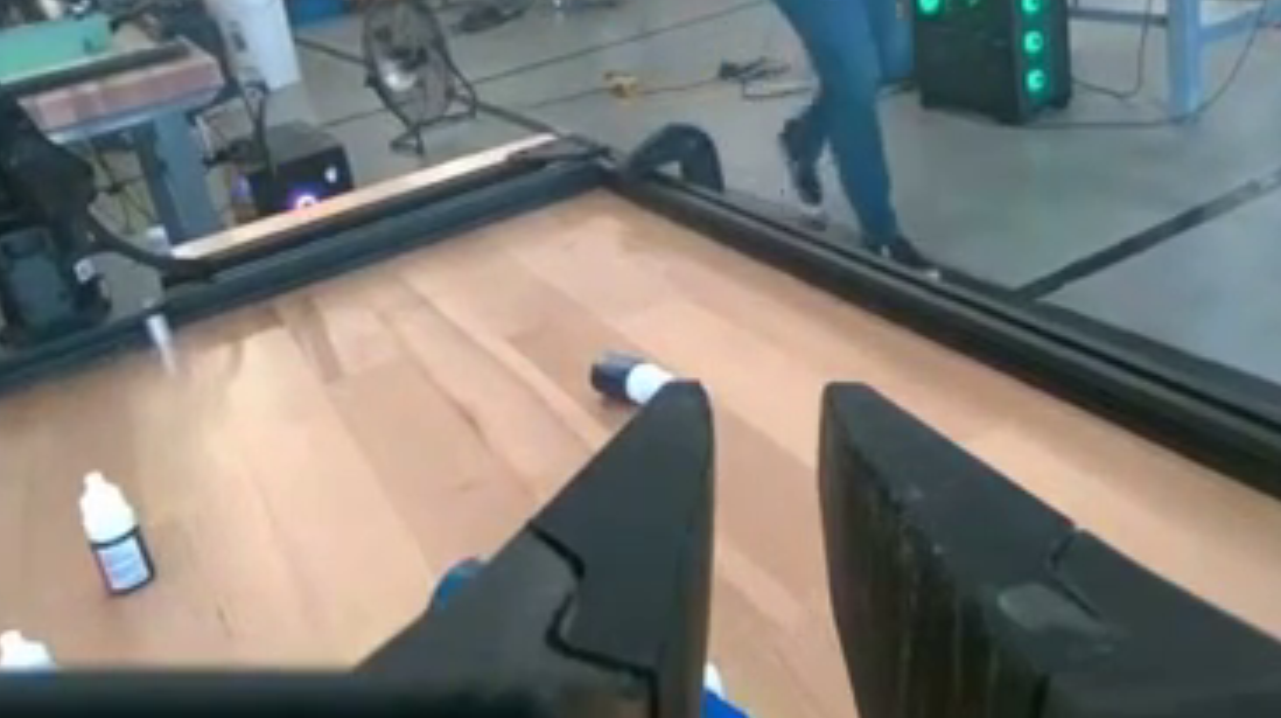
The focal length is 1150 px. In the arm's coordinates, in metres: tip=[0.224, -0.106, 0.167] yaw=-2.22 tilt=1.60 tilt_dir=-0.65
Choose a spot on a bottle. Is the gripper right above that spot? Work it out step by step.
Bottle: pixel (106, 516)
Spot straight below the gripper: below the image
Offset right in the image ~ -0.259 m
Offset up in the image ~ 0.288 m
Image right, in the arm's axes = (cos(yaw), sin(yaw)) = (cos(-2.22), sin(-2.22)) = (-0.605, -0.797)
Image up, in the arm's axes = (-sin(yaw), cos(yaw)) = (0.797, -0.605)
Move = offset right * image right + offset up * image up = -0.259 * (-0.605, -0.797) + 0.288 * (0.797, -0.605) = (0.386, 0.032) m
Goal = tip + move = (0.224, -0.106) + (0.386, 0.032) = (0.610, -0.074) m
Length of the move = sqrt(0.386**2 + 0.032**2) = 0.387 m
Lined up (within 0.02 m)? 0.387 >= 0.02, so no
